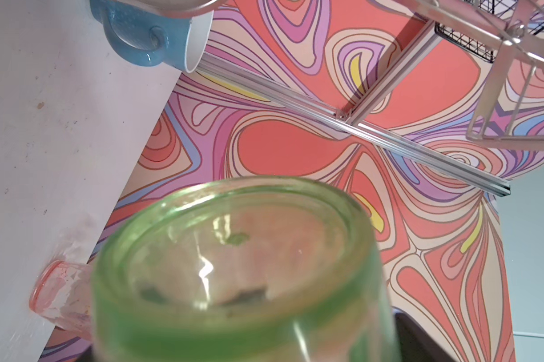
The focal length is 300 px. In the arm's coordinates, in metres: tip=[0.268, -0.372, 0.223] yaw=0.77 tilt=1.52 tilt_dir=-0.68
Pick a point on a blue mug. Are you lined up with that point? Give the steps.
Blue mug: pixel (149, 38)
Going straight down, the gripper lands at: (101, 283)
Offset right in the image ≈ 0.044 m
Offset up in the image ≈ -0.229 m (measured in the arm's xy plane; from this camera angle, the point appears above the landing spot)
Image right, in the arm's axes = (cos(yaw), sin(yaw)) = (cos(0.77), sin(0.77)) = (0.718, 0.696)
Image up, in the arm's axes = (-sin(yaw), cos(yaw)) = (-0.696, 0.718)
Move = offset right * image right + offset up * image up = 0.044 * (0.718, 0.696) + (-0.229) * (-0.696, 0.718) = (0.191, -0.134) m
Goal = tip + move = (0.268, -0.372) + (0.191, -0.134) = (0.459, -0.506) m
Distance to move = sqrt(0.191^2 + (-0.134)^2) = 0.233 m
Lined up (within 0.02 m)? 0.233 >= 0.02, so no
